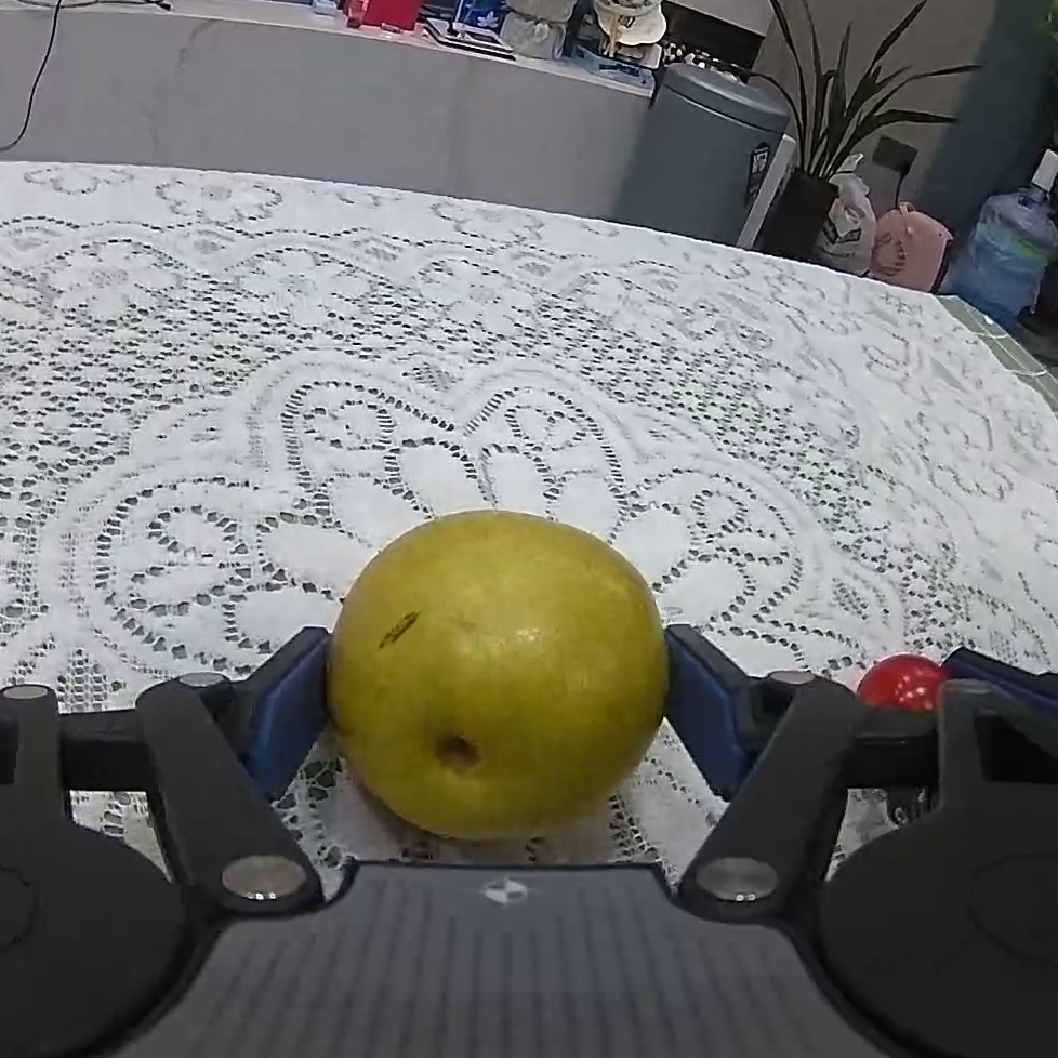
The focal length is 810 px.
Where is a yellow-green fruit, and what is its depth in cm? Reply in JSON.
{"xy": [497, 677], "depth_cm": 11.4}
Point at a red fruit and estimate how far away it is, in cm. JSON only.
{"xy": [906, 683], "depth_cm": 18.6}
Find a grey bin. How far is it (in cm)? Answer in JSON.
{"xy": [713, 131], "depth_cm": 131.0}
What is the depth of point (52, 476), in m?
0.189
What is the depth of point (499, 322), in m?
0.319
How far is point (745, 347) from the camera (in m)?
0.369
